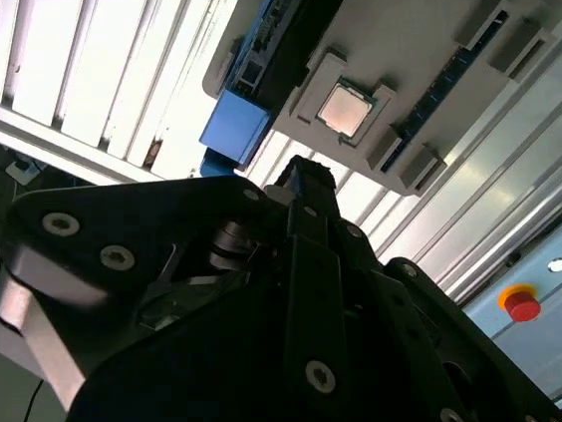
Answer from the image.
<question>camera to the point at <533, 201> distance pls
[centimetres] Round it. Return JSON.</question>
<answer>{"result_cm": 37}</answer>
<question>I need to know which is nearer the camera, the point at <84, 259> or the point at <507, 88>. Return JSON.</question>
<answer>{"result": "point at <84, 259>"}</answer>
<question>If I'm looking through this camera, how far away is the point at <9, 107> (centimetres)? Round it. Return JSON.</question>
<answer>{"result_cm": 32}</answer>
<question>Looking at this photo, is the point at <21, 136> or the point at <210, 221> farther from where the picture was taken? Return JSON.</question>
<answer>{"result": "point at <21, 136>"}</answer>
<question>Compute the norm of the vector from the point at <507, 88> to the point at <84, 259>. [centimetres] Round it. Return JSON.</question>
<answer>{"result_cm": 34}</answer>
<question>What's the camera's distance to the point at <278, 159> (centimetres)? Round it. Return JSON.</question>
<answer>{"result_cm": 35}</answer>
